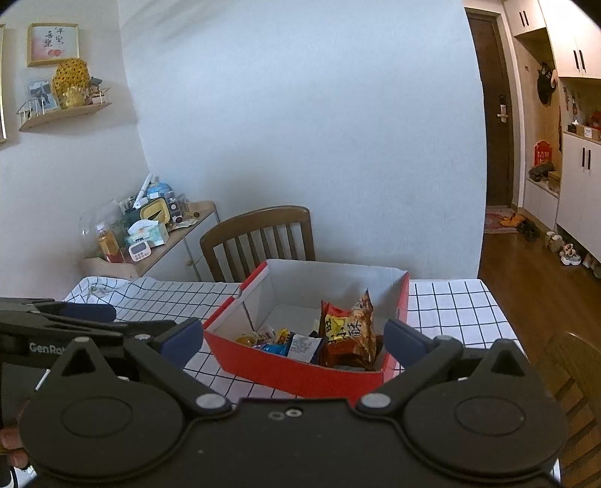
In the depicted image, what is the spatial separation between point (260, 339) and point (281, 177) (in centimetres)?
85.0

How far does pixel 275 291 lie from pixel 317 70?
876 mm

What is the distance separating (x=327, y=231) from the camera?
1267mm

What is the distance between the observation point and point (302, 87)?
96.4 cm

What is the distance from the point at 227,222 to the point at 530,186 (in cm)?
276.2

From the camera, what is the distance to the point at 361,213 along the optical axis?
46.87 inches

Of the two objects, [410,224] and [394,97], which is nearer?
[394,97]

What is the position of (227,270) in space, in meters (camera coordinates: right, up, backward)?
(-0.281, -0.060, -1.146)

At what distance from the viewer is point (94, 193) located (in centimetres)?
92.9

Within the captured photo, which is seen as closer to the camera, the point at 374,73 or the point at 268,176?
the point at 374,73

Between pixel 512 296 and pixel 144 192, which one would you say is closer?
pixel 144 192

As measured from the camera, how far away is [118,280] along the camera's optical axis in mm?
794

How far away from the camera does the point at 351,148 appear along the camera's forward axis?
1056 mm

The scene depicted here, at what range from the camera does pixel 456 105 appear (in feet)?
2.81

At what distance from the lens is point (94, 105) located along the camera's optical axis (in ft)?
2.57

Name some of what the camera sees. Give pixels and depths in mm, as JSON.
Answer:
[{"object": "bottle", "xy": [107, 240], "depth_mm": 811}, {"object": "tissue box", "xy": [148, 233], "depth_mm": 945}, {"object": "timer", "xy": [139, 250], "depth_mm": 888}, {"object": "side shelf", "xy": [181, 233], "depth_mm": 1074}, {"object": "wood floor", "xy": [526, 285], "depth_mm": 1405}, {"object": "wooden chair", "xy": [259, 240], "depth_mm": 1155}]

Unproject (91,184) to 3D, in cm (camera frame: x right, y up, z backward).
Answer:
(-84.9, 29.8, -91.2)

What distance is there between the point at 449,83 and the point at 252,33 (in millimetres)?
817
